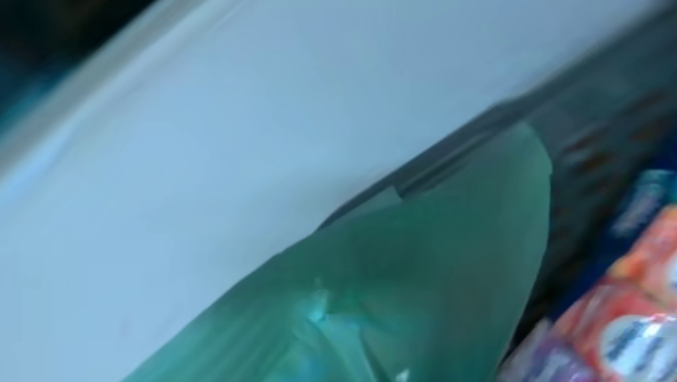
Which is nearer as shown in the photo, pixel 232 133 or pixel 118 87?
pixel 118 87

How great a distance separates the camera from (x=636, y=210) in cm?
33.0

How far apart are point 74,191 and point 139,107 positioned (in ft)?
0.320

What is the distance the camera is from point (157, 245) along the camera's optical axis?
49.7cm

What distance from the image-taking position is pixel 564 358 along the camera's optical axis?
1.082 feet

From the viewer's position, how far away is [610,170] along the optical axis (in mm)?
348

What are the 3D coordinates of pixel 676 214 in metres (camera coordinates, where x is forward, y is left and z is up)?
(0.311, -0.193, -0.014)

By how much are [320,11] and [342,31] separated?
25mm

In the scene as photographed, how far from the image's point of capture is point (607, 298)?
12.80 inches

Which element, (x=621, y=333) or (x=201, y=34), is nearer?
(x=621, y=333)

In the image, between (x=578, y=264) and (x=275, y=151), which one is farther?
(x=275, y=151)

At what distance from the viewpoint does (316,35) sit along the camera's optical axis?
429 millimetres

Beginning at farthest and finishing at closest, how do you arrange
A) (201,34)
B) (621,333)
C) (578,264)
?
(201,34) > (578,264) > (621,333)

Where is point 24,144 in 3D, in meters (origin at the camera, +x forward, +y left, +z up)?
(0.433, 0.274, 0.041)

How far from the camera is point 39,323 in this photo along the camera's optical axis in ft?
1.669

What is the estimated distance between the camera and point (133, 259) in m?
0.498

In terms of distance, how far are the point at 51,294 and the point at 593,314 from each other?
18.63 inches

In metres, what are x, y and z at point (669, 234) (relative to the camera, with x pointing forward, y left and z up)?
(0.311, -0.189, -0.025)

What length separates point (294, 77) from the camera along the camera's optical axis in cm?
44.3

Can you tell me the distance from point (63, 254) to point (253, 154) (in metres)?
0.205

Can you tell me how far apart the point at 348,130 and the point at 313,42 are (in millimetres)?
87

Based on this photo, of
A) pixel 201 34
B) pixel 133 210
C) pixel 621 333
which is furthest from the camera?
pixel 133 210
